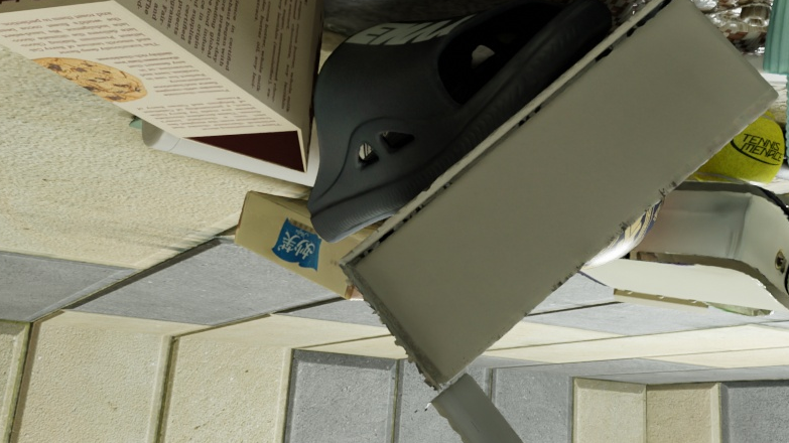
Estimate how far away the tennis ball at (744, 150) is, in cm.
63.4
